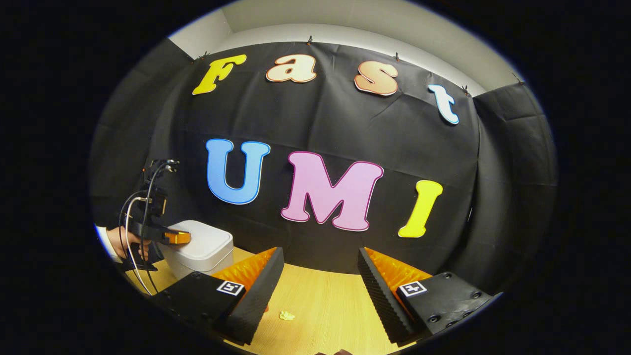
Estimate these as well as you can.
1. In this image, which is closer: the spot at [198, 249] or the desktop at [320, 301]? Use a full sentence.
Of the desktop at [320, 301] and the spot at [198, 249], the one nearer the lens is the spot at [198, 249].
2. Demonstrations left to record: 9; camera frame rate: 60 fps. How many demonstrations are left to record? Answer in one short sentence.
There are 9 demonstrations left to record.
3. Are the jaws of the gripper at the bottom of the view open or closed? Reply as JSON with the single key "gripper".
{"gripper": "open"}
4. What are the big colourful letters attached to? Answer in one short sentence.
The colourful letters are on the black cloth.
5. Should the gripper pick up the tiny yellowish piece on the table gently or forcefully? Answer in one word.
Gently
